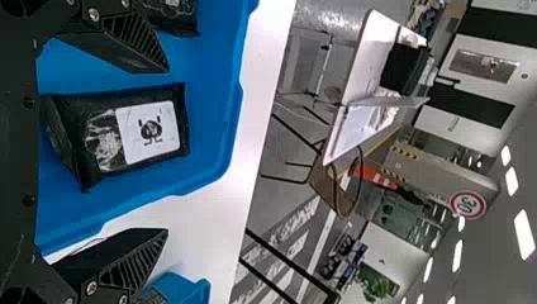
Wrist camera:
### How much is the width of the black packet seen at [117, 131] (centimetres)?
Around 8 centimetres.

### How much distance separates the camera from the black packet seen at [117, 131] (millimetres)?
Around 254 millimetres.

